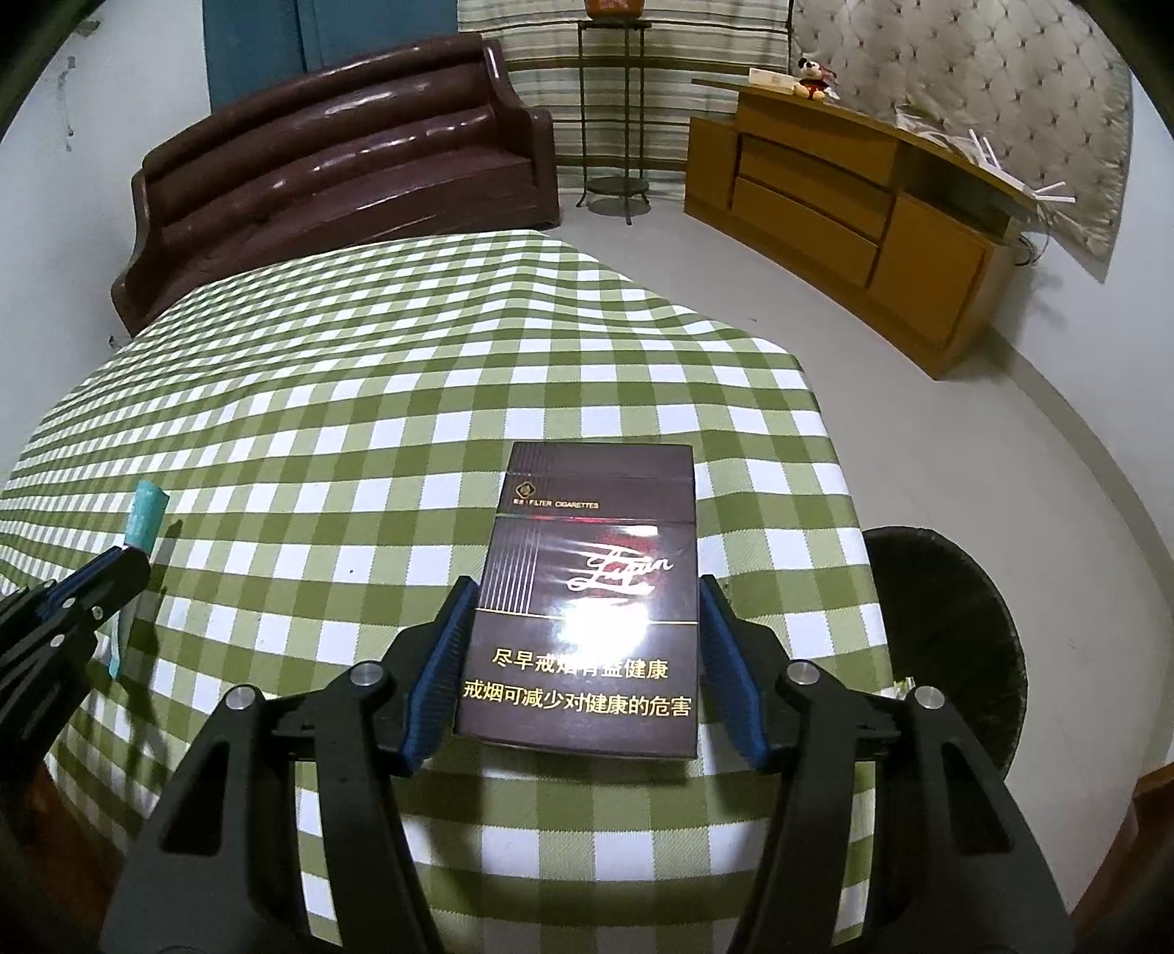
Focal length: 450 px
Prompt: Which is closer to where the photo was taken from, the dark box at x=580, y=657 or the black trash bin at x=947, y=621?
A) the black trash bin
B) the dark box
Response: B

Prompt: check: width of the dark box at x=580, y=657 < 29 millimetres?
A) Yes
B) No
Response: B

